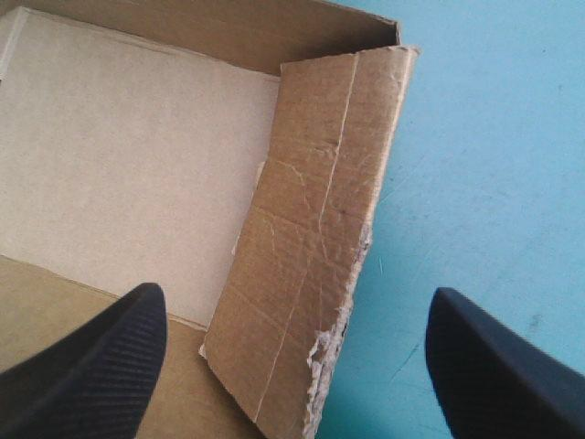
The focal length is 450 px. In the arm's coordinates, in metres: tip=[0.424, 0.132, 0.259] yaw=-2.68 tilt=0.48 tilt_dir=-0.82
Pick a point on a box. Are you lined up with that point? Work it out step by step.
Box: pixel (196, 148)
Going straight down, the gripper lands at: (330, 273)
Offset right in the picture ≈ -0.093 m
Offset up in the picture ≈ 0.081 m
Picture right, in the arm's axes = (cos(yaw), sin(yaw)) = (cos(-2.68), sin(-2.68)) = (-0.895, -0.445)
Picture up, in the arm's axes = (-sin(yaw), cos(yaw)) = (0.445, -0.895)
Move = offset right * picture right + offset up * picture up = -0.093 * (-0.895, -0.445) + 0.081 * (0.445, -0.895) = (0.119, -0.031) m
Goal = tip + move = (0.424, 0.132) + (0.119, -0.031) = (0.543, 0.101) m
Distance to move = sqrt(0.119^2 + (-0.031)^2) = 0.123 m
Lined up (within 0.02 m)? 0.123 >= 0.02, so no
